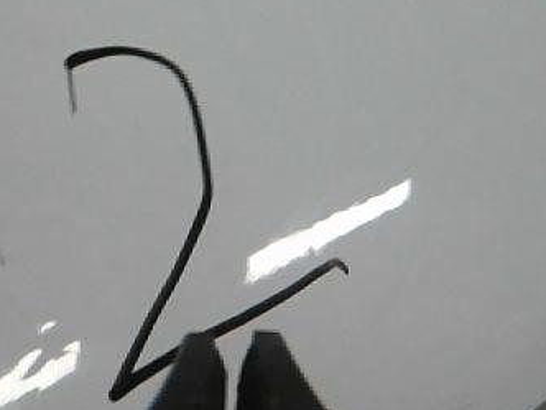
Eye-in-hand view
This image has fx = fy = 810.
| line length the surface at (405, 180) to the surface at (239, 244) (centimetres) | 7.1 |
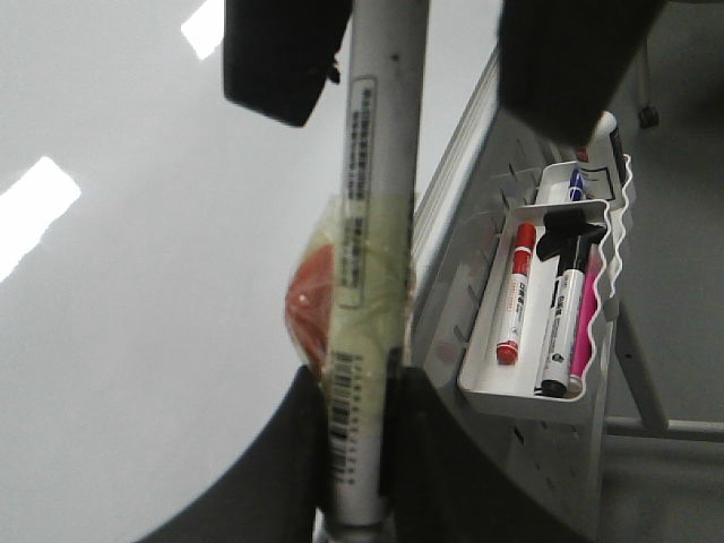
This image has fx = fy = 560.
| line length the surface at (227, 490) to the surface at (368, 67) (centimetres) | 7.6 |
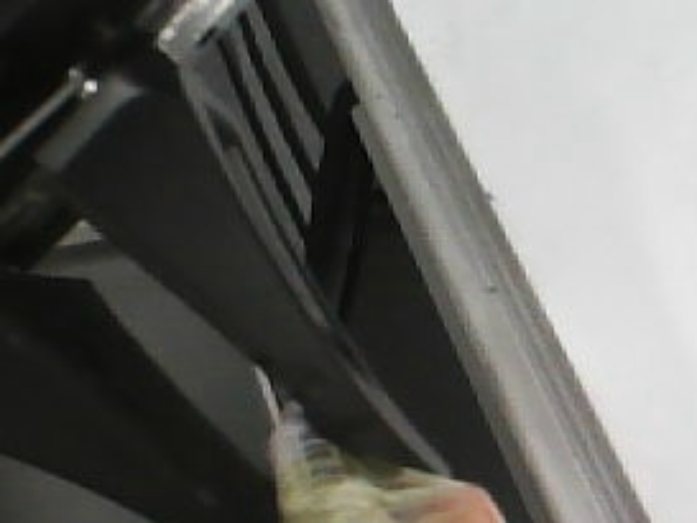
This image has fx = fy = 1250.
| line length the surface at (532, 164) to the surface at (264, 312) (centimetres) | 15.1 |
